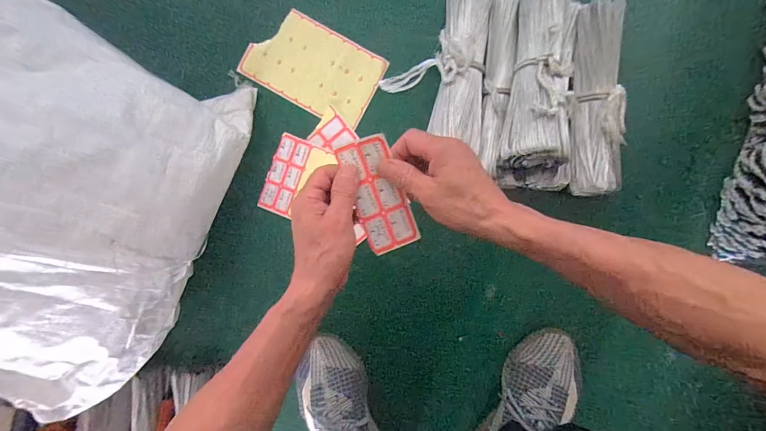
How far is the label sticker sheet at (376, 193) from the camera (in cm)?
35.1
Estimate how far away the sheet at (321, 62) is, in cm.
51.9
